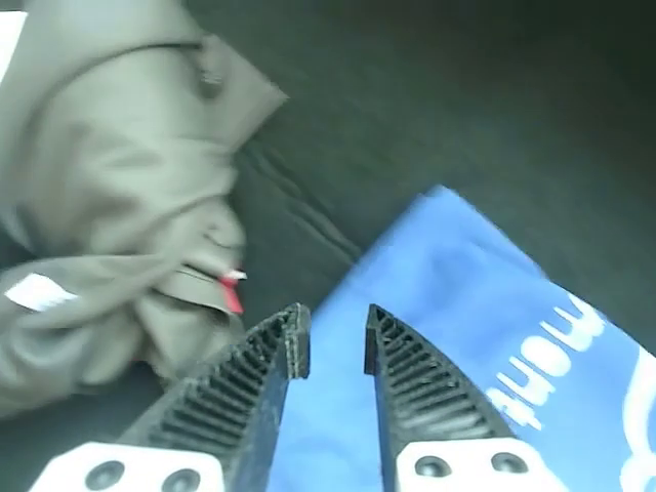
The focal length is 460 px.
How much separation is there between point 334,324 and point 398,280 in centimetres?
3.7

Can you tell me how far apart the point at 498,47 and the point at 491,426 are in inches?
8.31

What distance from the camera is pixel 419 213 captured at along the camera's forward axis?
227 mm

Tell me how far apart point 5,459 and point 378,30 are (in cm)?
30.1

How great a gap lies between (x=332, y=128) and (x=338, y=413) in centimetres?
14.3

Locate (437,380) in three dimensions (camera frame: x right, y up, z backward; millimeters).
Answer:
(21, -28, -98)

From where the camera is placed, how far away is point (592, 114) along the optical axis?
223 mm

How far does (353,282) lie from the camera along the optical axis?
0.23m

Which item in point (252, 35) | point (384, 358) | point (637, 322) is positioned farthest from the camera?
point (252, 35)

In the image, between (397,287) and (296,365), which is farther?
(397,287)

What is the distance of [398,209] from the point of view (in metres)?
0.23

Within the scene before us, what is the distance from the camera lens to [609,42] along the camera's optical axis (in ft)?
0.75

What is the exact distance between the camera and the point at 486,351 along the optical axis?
0.682ft

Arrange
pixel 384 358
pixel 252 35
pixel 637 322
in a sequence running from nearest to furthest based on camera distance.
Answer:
pixel 384 358
pixel 637 322
pixel 252 35

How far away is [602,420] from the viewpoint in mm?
194

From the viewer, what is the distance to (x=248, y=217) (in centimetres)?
24.4

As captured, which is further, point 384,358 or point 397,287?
point 397,287

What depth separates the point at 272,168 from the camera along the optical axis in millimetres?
247

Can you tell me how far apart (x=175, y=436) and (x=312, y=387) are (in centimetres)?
13.8

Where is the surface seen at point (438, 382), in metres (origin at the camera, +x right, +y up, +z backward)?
(0.021, -0.029, -0.097)

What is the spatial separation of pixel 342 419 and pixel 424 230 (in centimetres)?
9.7

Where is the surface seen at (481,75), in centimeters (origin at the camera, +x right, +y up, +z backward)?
(7.3, 8.8, -23.7)
